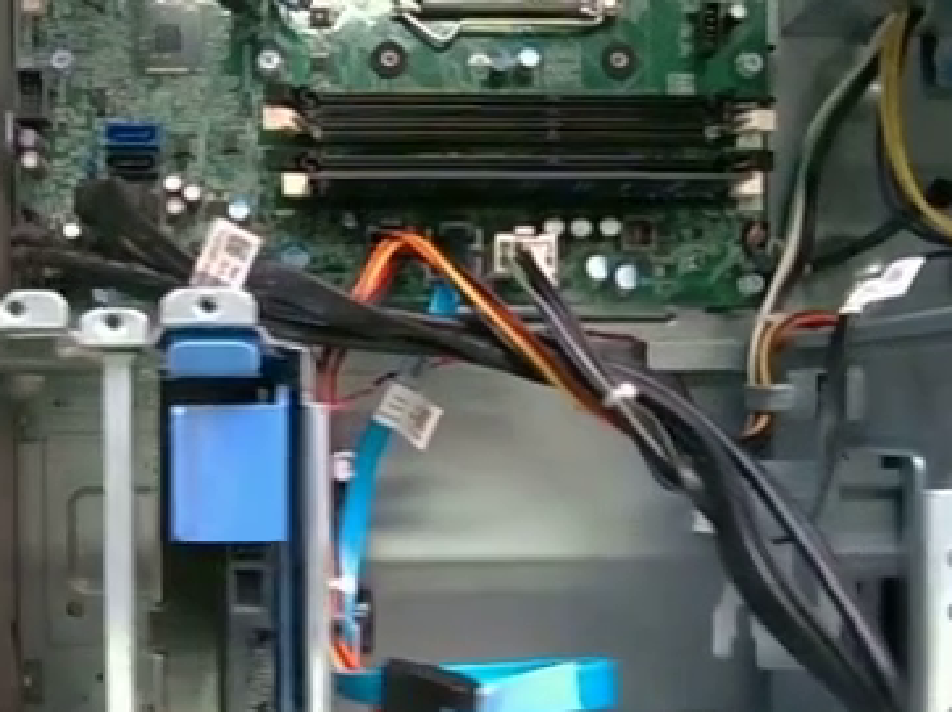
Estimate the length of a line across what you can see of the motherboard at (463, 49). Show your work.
Physical size ≈ 24.3 cm
Endpoints: (19, 49), (766, 49)
Size in pixels = 766 − 19 = 747 px
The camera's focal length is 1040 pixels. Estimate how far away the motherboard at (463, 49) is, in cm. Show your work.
Depth = focal length × physical size / size in pixels = 1040 × 24.3 / 747 = 33.8 cm
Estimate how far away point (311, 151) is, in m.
0.329
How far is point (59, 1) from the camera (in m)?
0.331
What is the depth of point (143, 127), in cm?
32.6
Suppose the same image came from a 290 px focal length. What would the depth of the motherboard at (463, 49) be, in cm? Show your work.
Depth = focal length × physical size / size in pixels = 290 × 24.3 / 747 = 9.4 cm
